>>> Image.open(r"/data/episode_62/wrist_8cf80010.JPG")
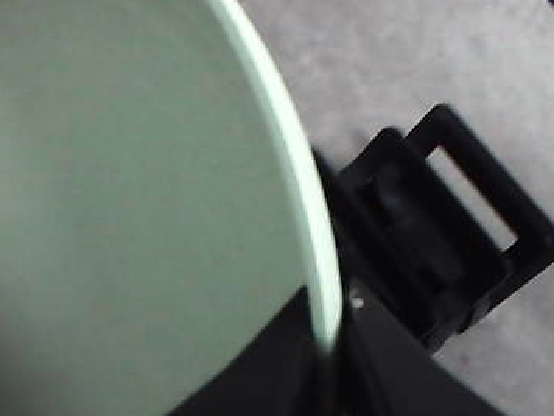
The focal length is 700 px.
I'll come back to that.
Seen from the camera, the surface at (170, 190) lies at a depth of 6.4 inches.
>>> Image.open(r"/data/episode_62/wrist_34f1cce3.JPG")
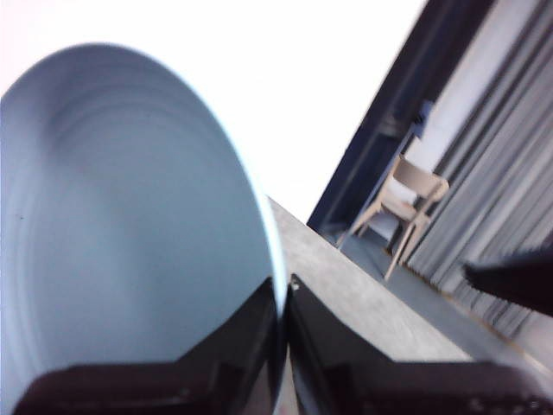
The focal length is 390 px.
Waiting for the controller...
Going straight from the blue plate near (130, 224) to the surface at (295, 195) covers 47.1 inches.
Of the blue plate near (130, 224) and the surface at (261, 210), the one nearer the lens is the surface at (261, 210).
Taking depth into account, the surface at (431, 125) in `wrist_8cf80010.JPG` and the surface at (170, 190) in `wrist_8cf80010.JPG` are 12.1 inches apart.
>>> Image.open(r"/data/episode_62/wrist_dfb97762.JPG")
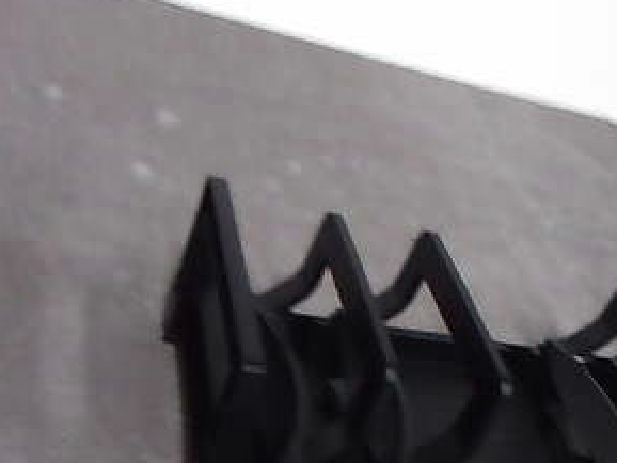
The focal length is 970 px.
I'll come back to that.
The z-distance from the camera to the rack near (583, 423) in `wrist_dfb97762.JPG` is 17.0 inches.
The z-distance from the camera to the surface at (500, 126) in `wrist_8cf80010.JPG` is 24.9 inches.
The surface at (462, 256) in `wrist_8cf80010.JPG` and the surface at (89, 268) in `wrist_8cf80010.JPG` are 10.5 inches apart.
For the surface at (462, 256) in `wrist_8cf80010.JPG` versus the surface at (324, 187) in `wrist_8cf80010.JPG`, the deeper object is the surface at (462, 256) in `wrist_8cf80010.JPG`.
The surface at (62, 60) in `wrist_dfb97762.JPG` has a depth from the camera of 23.8 inches.
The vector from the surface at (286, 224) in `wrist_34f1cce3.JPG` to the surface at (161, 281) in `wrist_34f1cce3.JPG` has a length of 29.5 inches.
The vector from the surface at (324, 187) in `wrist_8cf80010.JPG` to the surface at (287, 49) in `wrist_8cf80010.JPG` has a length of 8.7 inches.
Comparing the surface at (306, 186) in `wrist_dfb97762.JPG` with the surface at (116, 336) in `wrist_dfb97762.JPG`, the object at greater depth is the surface at (306, 186) in `wrist_dfb97762.JPG`.
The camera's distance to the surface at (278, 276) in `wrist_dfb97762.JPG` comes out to 19.2 inches.
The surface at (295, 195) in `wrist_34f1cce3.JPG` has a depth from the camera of 54.4 inches.
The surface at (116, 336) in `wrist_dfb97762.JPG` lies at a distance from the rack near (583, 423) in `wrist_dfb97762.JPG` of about 8.4 inches.
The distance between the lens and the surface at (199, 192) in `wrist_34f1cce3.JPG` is 6.8 inches.
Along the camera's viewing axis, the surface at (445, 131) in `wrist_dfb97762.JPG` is 28.3 inches out.
